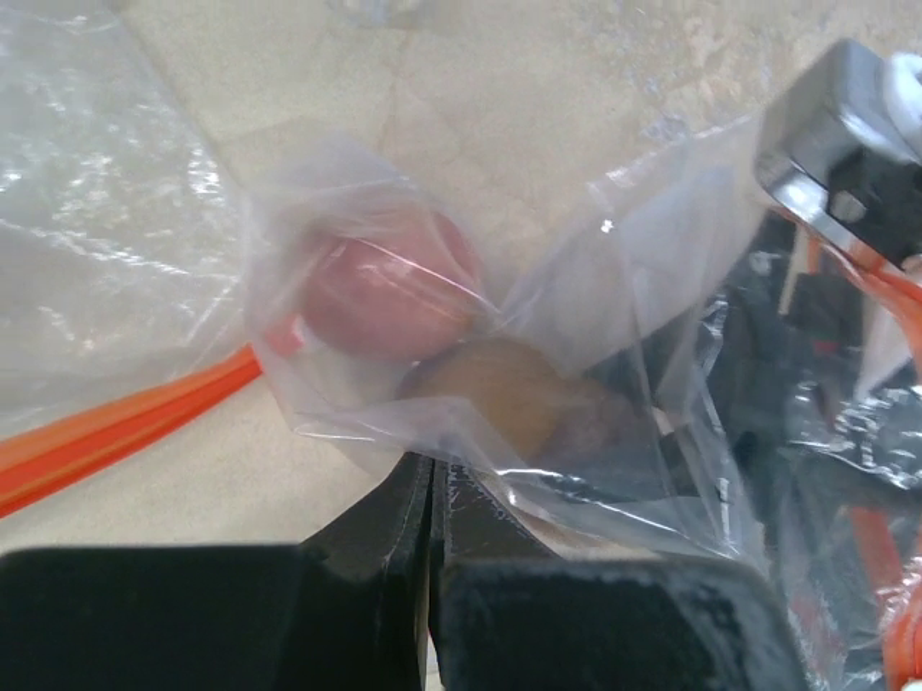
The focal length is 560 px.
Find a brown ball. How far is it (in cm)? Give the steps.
Location: (507, 380)
Edges: (440, 358), (560, 418)
Apparent size = sqrt((560 - 440)**2 + (418 - 358)**2) = 134 px
Real size ~ 6.0 cm
Distance from the camera = focal length * real size / apparent size = 560 * 6.0 / 134 = 25.1 cm
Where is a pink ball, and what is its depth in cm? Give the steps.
Location: (389, 294)
Edges: (306, 282), (477, 282)
Apparent size = 477 - 306 = 171 px
Real size ~ 7.2 cm
Distance from the camera = focal length * real size / apparent size = 560 * 7.2 / 171 = 23.6 cm
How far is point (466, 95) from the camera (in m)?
0.23
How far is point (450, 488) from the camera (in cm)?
10.2
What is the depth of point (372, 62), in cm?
21.5
